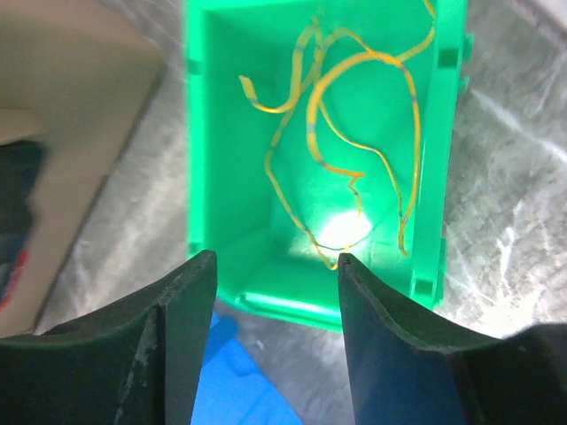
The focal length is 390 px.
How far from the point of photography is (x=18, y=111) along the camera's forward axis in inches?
7.64

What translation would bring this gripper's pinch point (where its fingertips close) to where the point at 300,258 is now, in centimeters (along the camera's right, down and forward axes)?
(1.5, 1.3, 11.2)

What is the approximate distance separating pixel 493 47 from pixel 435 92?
90mm

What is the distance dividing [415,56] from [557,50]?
0.224ft

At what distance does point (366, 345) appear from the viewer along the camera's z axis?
0.096 m

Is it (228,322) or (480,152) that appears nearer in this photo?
(480,152)

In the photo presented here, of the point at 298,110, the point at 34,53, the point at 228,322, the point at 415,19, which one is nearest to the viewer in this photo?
the point at 34,53

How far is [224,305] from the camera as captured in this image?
0.297m

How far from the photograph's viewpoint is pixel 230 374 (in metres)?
0.270

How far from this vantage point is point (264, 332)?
28.7 cm

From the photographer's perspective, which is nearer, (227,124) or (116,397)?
(116,397)

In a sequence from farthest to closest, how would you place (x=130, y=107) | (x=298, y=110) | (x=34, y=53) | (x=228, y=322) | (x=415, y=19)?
1. (x=228, y=322)
2. (x=130, y=107)
3. (x=298, y=110)
4. (x=415, y=19)
5. (x=34, y=53)

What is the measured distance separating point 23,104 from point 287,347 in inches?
8.74

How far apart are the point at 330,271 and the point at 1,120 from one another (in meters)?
0.198

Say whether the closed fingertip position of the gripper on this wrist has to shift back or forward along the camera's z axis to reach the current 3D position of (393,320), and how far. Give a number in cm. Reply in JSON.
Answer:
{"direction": "back", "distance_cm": 7.0}

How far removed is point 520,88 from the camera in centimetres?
19.5

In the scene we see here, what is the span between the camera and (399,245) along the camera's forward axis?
0.233 metres

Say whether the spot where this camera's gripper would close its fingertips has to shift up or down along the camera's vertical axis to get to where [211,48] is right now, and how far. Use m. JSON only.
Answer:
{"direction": "up", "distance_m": 0.095}

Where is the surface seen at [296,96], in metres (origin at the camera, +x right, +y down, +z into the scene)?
(0.008, -0.071, 0.236)

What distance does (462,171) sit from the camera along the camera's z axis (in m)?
0.214

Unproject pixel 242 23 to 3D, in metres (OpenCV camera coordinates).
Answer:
(-0.020, -0.091, 0.183)

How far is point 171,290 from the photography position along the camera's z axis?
0.100 meters

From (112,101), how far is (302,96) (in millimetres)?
124

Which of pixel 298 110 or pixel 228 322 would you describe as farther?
pixel 228 322

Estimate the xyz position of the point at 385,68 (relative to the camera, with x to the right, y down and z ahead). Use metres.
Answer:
(0.059, -0.082, 0.218)

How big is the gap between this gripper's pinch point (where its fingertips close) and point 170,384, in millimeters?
64

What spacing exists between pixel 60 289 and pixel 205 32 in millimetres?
311
